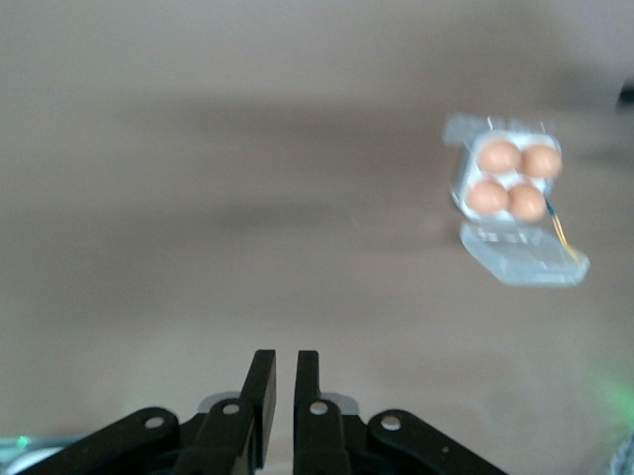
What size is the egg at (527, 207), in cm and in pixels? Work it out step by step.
Real size ≈ 4.1 cm
Edge pixels: (527, 184), (527, 220)
Size in the image = 220 - 184 = 36 px
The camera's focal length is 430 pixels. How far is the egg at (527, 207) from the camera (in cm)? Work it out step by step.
Depth = focal length × real size / size in the image = 430 × 4.1 / 36 = 49.0 cm
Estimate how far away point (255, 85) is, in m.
0.418
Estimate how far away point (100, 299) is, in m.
0.492
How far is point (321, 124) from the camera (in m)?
0.446
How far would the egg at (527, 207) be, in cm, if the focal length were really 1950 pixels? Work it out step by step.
Depth = focal length × real size / size in the image = 1950 × 4.1 / 36 = 222.1 cm
